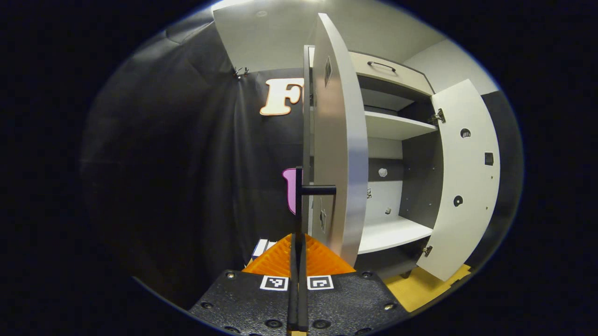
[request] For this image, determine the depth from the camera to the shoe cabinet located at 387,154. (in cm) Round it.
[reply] Around 61 cm.
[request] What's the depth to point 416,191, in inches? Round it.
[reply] Around 20 in.
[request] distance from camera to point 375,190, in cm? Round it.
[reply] Around 62 cm.
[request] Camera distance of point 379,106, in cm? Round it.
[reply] Around 56 cm.
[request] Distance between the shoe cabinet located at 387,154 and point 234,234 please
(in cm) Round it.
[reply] Around 90 cm.
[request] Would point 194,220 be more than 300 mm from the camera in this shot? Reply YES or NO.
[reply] YES.
